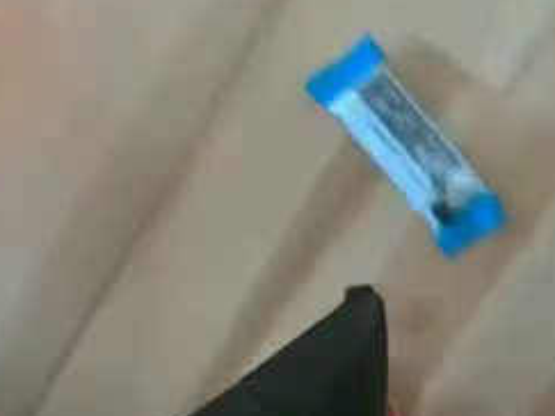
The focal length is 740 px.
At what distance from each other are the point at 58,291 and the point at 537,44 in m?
0.236

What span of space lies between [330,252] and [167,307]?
3.03 inches

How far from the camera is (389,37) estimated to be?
0.303 metres

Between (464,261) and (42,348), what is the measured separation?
0.194 meters

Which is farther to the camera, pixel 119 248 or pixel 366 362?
pixel 119 248

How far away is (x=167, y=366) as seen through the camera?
0.346m

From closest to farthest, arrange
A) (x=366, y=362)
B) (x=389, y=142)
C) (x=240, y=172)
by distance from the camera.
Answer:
(x=366, y=362)
(x=389, y=142)
(x=240, y=172)

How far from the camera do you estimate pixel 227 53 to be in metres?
0.323

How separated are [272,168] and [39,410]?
0.156m

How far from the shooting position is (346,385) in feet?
0.248

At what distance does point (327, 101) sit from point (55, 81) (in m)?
0.121

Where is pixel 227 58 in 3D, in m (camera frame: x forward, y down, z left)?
(0.323, -0.064, 0.020)

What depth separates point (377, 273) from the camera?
0.315 meters

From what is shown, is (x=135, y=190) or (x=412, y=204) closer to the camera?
(x=412, y=204)

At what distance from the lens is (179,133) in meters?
0.332

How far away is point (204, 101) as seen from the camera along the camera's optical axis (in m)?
0.328

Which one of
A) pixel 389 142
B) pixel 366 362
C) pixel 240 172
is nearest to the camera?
pixel 366 362

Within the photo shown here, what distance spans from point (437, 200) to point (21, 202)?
7.27 inches

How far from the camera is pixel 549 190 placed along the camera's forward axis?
0.291 m

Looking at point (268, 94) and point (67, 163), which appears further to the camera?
point (67, 163)

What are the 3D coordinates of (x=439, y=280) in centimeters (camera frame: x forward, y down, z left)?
(30.8, 3.1, -6.9)

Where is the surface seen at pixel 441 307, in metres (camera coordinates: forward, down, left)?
(0.309, 0.042, -0.070)

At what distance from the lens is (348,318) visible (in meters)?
0.094
